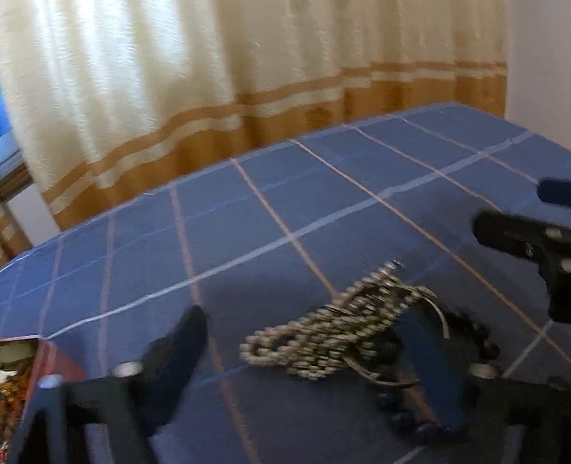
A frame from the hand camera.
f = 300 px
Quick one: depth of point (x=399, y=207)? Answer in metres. Close to 0.253m.
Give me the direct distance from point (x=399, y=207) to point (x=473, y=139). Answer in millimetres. I get 221mm.
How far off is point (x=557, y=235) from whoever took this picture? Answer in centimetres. 7.9cm.
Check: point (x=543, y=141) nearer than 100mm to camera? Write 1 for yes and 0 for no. 0
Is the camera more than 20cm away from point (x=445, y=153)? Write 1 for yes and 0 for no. 1
